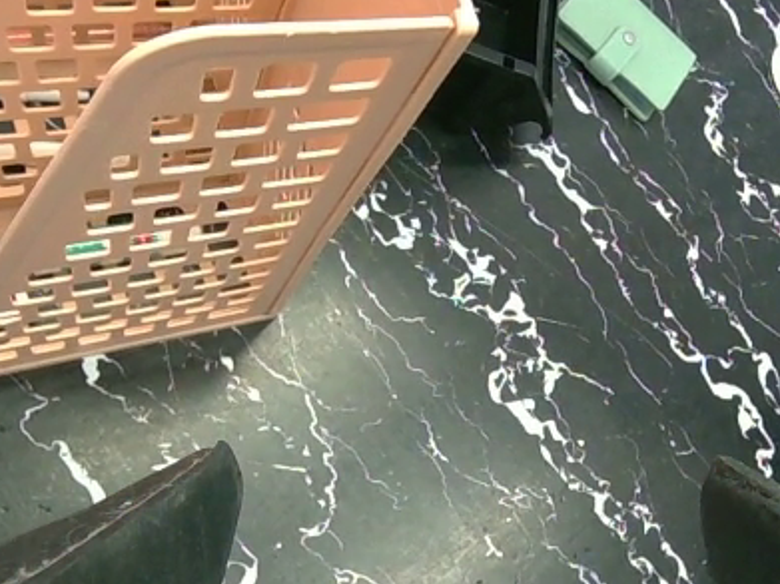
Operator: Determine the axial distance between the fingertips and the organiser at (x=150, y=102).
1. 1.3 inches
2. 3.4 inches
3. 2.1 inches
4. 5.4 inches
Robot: 2. 3.4 inches
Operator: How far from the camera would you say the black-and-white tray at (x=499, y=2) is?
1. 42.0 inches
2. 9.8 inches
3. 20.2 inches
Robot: 3. 20.2 inches
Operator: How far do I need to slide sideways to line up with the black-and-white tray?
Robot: right by 0.6 inches
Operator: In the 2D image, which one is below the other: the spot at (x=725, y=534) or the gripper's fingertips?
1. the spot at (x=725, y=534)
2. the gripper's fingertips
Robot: 1. the spot at (x=725, y=534)
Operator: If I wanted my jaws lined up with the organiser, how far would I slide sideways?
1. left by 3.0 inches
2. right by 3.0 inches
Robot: 1. left by 3.0 inches
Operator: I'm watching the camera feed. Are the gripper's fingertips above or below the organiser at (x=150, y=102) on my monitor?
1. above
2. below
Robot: 2. below
